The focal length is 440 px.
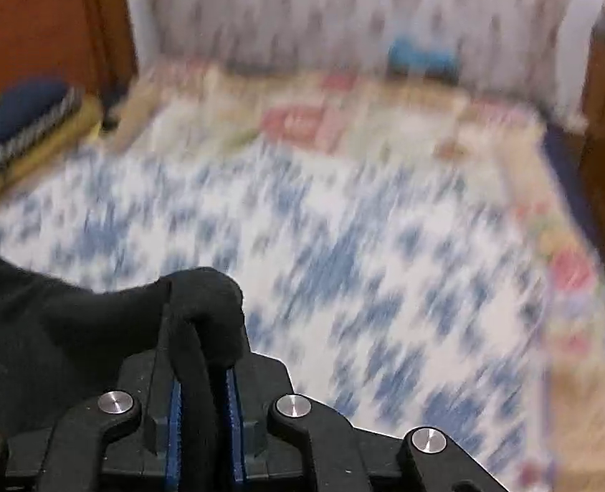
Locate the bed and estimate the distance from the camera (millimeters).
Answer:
(355, 244), 407 millimeters

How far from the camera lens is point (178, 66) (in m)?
1.541

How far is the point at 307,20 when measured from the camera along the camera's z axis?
1.993 meters

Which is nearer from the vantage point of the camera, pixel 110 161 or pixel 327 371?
pixel 327 371

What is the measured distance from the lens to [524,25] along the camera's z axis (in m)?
1.700

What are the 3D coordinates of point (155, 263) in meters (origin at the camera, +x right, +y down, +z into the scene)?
(-0.132, 0.017, 0.383)

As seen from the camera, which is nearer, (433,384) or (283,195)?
(433,384)

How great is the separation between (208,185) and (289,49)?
1.865 metres

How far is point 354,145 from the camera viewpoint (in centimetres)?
114.0

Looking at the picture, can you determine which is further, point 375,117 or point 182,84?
point 182,84

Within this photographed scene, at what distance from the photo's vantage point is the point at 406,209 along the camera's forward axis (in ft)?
1.471

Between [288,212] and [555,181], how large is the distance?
2.990ft

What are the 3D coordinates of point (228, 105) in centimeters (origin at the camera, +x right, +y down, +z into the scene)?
(-23.0, -45.3, 135.8)

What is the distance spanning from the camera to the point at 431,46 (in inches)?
75.35

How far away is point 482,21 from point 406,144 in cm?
113.3

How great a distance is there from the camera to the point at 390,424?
0.876ft

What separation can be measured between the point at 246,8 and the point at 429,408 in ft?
7.236

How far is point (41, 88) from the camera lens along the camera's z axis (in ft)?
1.560
